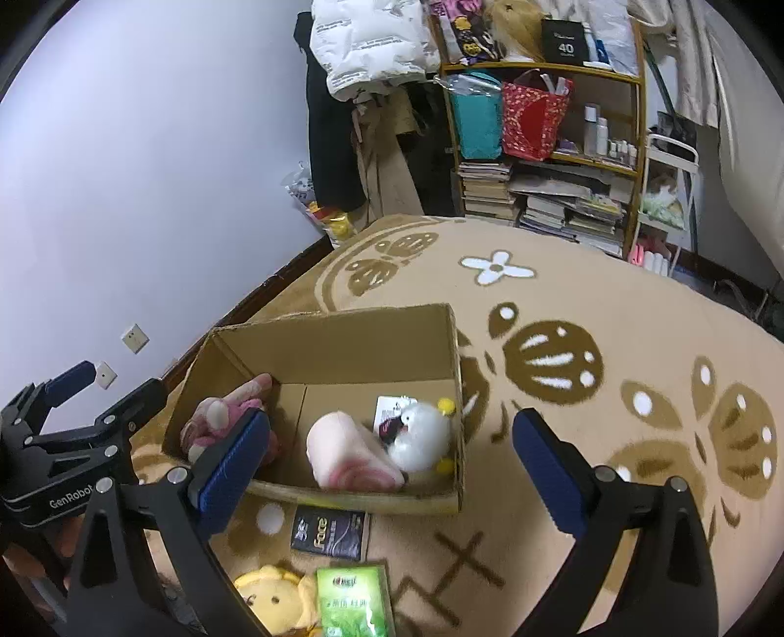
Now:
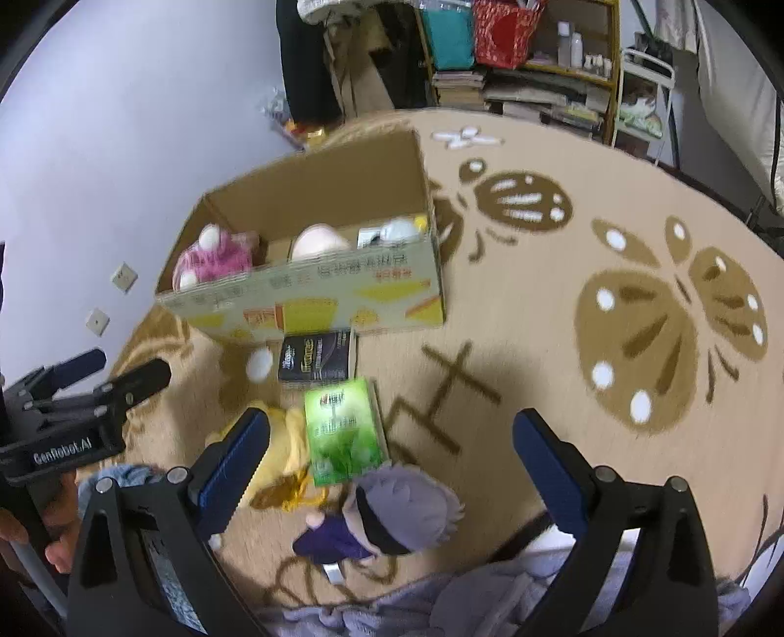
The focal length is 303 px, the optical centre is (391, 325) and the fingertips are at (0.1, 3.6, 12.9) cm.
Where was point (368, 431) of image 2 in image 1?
[377, 612]
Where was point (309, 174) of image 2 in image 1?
[331, 333]
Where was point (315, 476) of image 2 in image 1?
[325, 635]
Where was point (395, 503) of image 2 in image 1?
out of view
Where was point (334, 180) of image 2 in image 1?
[356, 344]
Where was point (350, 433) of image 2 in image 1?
[360, 613]
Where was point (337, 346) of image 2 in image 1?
[351, 528]
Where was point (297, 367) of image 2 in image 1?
[310, 541]
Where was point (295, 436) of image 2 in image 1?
[307, 602]
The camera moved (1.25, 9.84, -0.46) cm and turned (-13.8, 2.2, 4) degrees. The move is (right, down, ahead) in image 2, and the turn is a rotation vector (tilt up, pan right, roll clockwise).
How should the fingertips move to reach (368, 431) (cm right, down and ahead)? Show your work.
Same point in image 1: (377, 612)
Lens distortion: too large to triangulate
Estimated depth ~ 19.7 cm
Right of the camera ~ -1.5 cm
Down from the camera ~ 7.3 cm
From the fingertips = (right, down, depth) - fingertips = (-1.5, 7.3, 19.7) - (0.1, 3.6, 12.9) = (-1.6, 3.7, 6.8) cm
Between the fingers? no
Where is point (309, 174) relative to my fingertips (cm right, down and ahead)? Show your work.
Same point in image 1: (331, 333)
Lens distortion: too large to triangulate
Estimated depth ~ 26.4 cm
Right of the camera ~ -8.1 cm
Down from the camera ~ -14.8 cm
From the fingertips = (right, down, depth) - fingertips = (-8.1, -14.8, 26.4) - (0.1, 3.6, 12.9) = (-8.2, -18.4, 13.5) cm
Between the fingers? no
